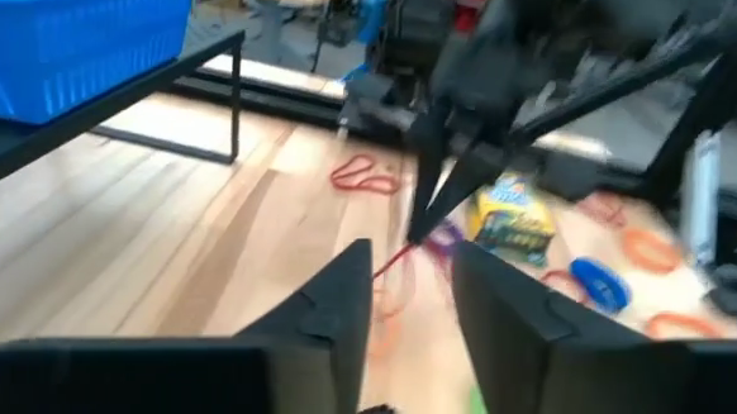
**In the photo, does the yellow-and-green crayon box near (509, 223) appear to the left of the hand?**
no

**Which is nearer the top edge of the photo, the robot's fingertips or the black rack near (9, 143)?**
the black rack near (9, 143)

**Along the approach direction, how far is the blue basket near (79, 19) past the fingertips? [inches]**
roughly 3.7 inches

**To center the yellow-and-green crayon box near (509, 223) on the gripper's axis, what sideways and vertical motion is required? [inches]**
right 4.6 inches; down 4.3 inches

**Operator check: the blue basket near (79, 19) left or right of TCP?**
left

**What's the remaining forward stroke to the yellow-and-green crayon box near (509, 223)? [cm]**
roughly 26.4 centimeters

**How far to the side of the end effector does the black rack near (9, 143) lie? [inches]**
left 6.3 inches

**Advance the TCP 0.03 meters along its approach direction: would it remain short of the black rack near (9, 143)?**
yes

